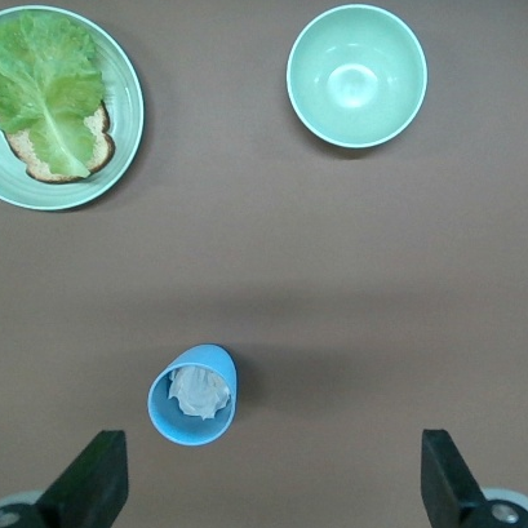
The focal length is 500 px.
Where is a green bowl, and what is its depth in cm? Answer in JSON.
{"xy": [356, 71], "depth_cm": 51.5}
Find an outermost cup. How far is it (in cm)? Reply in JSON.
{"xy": [181, 427], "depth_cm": 48.3}
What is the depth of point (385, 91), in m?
0.52
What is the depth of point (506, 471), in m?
0.59
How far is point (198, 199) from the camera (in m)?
0.54
